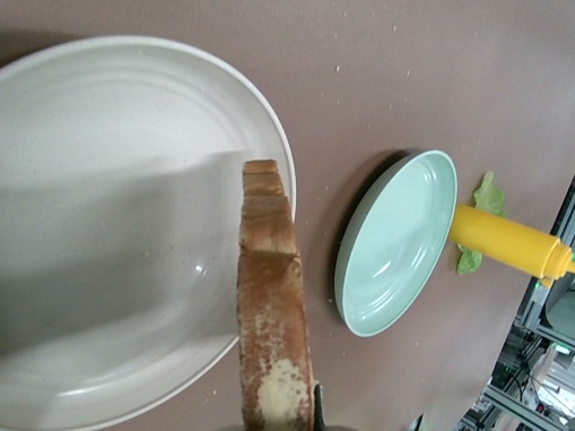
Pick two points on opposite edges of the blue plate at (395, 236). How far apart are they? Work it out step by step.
Physical span ~ 19.4 cm
Edges: (350, 327), (438, 152)
Apparent span = sqrt((438 - 350)**2 + (327 - 152)**2) = 196 px
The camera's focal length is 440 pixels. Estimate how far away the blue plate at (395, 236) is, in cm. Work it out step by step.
Depth = focal length * physical span / apparent span = 440 * 19.4 / 196 = 43.6 cm
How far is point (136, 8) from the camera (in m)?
0.195
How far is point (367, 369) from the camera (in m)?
0.578
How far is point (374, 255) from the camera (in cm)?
45.1
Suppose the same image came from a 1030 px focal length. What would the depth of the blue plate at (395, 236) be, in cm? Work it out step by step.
Depth = focal length * physical span / apparent span = 1030 * 19.4 / 196 = 101.9 cm
